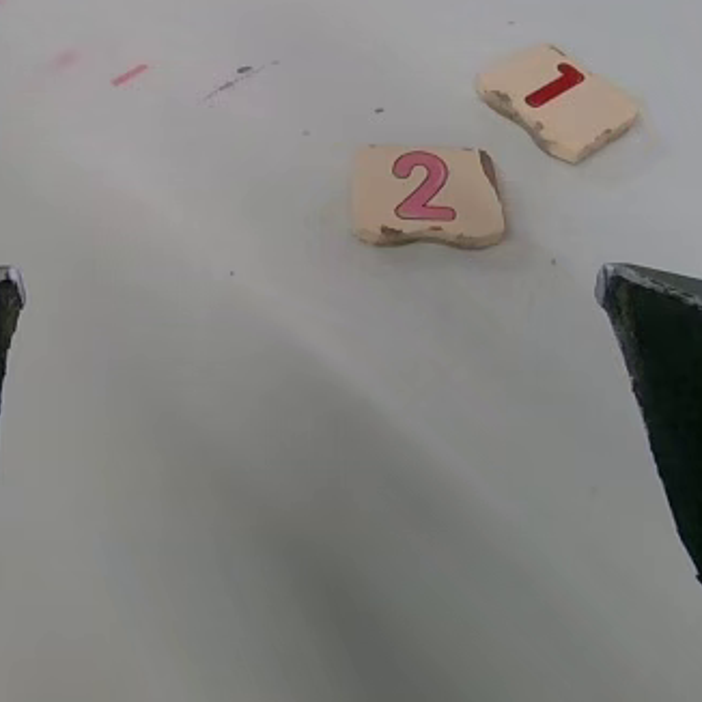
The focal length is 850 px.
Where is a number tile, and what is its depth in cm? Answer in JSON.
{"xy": [567, 106], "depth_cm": 22.1}
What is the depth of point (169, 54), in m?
0.238
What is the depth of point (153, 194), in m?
0.206
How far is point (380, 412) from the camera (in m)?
0.170
